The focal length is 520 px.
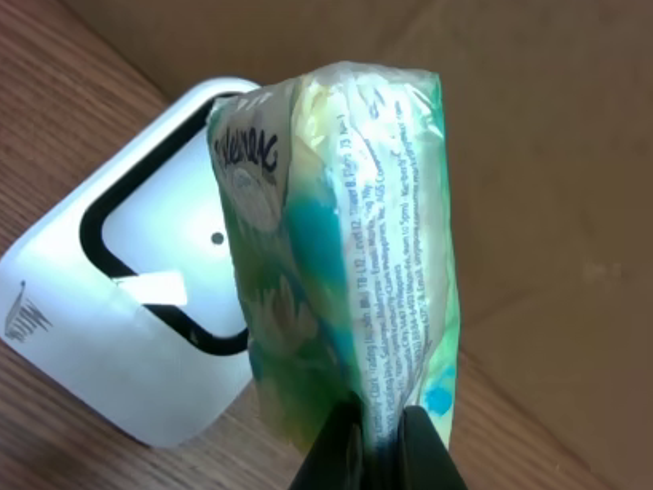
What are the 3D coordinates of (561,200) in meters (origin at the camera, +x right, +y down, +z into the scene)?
(0.104, -0.020, 0.220)

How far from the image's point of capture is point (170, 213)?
190 millimetres

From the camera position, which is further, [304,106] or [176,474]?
[176,474]

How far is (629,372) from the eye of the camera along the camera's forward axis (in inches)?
10.50

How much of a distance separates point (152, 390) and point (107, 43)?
19.8 cm

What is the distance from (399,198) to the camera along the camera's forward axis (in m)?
0.08

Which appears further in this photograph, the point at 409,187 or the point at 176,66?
the point at 176,66

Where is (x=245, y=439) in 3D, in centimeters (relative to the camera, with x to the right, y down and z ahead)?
(-3.6, 8.9, 24.2)

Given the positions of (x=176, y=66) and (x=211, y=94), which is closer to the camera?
(x=211, y=94)

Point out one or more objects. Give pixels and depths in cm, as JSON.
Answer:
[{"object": "scanner", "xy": [88, 355], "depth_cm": 18.9}, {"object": "tissue pack", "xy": [345, 230], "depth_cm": 7.9}]

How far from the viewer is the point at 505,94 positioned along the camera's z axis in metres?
0.20

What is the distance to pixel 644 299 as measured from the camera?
0.759ft

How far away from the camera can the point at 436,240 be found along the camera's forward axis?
0.287 feet

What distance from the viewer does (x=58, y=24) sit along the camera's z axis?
0.923 ft

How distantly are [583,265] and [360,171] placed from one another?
0.652 ft

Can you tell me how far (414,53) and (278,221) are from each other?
15.1 cm

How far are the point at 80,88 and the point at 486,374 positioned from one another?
0.924ft

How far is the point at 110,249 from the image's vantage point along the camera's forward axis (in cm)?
18.2
